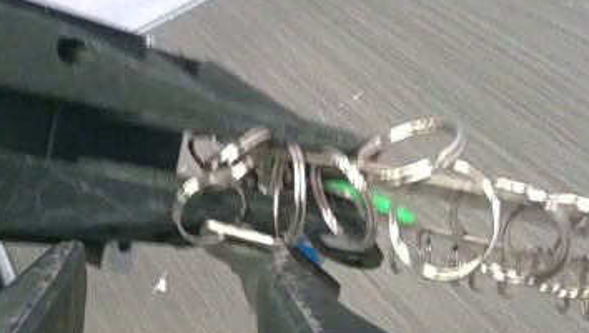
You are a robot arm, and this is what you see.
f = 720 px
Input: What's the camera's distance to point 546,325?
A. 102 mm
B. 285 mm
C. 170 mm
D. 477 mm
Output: D
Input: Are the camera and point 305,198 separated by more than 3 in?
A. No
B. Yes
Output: B
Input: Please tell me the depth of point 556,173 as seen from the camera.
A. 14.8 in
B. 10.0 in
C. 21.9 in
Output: C
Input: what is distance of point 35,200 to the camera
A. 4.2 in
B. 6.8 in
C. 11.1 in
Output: B
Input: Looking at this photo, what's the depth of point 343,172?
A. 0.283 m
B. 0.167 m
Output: B
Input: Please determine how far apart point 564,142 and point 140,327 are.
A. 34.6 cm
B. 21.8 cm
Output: A
